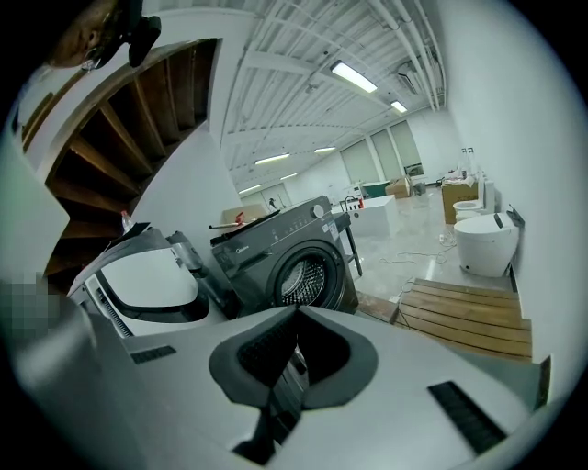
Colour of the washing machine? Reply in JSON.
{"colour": "dark grey"}

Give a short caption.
A fisheye view from a gripper shows a cluttered white room with household appliances and fixtures.

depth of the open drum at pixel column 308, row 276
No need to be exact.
1.0 m

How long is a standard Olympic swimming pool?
An Olympic swimming pool is 50 metres long.

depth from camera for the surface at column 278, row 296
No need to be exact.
0.6 m

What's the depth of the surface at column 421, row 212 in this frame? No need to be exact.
2.4 m

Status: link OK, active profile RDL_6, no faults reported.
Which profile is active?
RDL_6

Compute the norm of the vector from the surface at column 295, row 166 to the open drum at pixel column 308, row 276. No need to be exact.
5.2 m

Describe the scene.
A wide-angle camera looks over a gripper into a bright indoor space with white walls and ceiling lights. A front-loading machine stands near the middle, with a wooden staircase on the left and slatted wooden boards on the right. Toilets and cardboard boxes can be seen further back.

